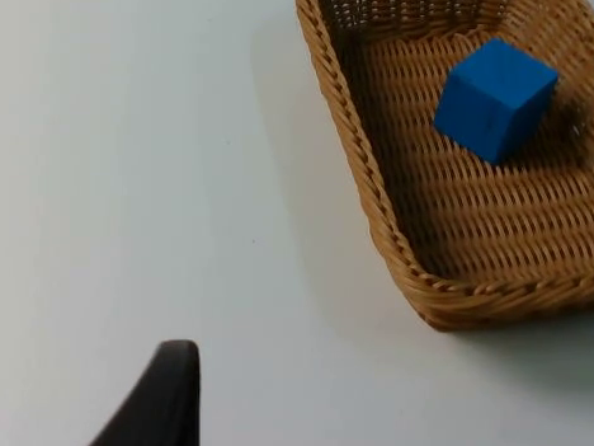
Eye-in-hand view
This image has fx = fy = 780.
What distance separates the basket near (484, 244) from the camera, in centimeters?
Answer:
47.7 centimeters
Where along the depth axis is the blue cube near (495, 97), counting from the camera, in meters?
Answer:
0.482 meters
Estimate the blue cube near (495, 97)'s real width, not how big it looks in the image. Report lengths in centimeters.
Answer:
6.9 centimeters
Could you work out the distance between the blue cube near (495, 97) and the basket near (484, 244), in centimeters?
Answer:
9.1 centimeters
